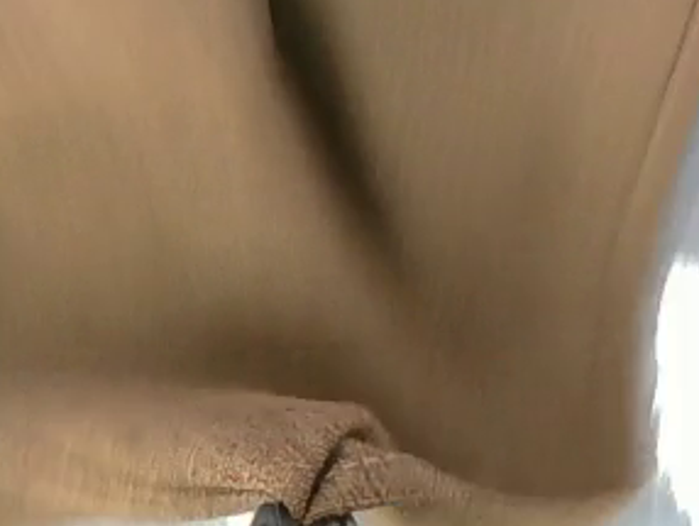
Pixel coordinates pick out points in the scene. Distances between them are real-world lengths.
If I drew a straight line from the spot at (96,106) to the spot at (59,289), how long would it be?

The segment joining the spot at (96,106) and the spot at (59,289) has a length of 5.4 cm.

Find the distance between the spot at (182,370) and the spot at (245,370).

From the spot at (182,370) to the spot at (245,370) it is 1.9 cm.

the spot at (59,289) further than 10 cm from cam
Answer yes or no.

Yes.

